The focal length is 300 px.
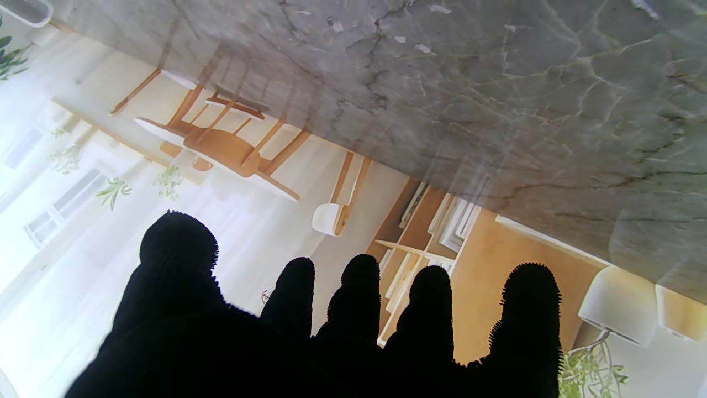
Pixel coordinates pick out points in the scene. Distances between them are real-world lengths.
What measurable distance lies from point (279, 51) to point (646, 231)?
0.367 m

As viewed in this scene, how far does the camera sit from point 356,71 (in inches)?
10.01

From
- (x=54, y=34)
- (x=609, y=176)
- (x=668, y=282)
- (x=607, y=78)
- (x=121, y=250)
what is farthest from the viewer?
(x=54, y=34)

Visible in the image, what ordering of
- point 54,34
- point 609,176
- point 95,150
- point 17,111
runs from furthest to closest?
point 54,34 → point 17,111 → point 95,150 → point 609,176

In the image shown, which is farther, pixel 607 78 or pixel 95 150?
pixel 95 150

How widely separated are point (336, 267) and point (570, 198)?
27.1 cm

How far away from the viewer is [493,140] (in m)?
0.248

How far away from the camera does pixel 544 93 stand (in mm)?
174

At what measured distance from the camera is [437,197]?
43.5 centimetres

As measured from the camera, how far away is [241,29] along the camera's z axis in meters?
0.285

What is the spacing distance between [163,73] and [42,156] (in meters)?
0.301

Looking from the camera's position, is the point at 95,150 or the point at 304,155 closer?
the point at 304,155

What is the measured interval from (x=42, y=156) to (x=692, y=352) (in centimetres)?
108.6

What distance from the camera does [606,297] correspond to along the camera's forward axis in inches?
14.06

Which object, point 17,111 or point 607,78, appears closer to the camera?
point 607,78

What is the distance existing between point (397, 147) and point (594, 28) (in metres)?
0.247

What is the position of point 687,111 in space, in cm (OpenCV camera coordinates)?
(16.1, -4.3, 13.8)

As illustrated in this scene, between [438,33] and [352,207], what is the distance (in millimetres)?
297

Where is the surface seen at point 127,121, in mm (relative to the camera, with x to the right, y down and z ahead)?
(-448, -168, 615)

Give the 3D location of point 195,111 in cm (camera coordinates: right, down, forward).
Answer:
(-29.3, -17.8, 58.7)

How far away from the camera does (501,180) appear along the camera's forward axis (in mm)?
310

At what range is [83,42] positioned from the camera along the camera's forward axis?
0.723 metres

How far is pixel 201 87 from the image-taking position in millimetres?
605
